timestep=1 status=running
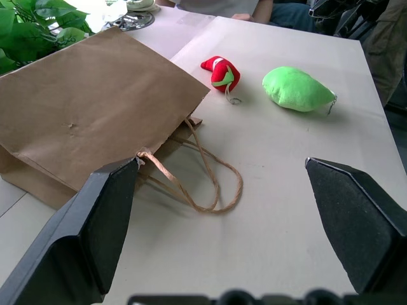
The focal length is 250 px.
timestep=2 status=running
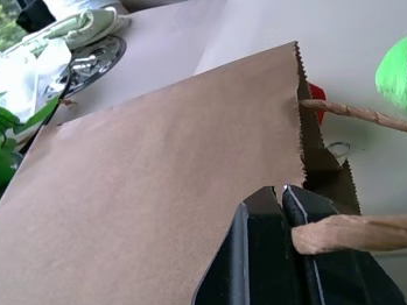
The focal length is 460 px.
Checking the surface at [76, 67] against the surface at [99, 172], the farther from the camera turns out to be the surface at [76, 67].
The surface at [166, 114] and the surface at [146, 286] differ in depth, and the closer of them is the surface at [146, 286].
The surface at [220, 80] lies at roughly 214 millimetres from the camera.
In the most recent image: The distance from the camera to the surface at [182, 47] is 606 millimetres.
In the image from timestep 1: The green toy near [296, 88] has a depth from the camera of 355 millimetres.
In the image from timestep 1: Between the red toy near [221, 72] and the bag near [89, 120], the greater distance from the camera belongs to the red toy.
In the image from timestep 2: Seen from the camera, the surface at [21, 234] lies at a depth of 203 millimetres.
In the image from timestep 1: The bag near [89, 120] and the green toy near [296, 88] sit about 273 millimetres from each other.
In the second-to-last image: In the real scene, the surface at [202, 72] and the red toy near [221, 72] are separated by 61 millimetres, point to point.
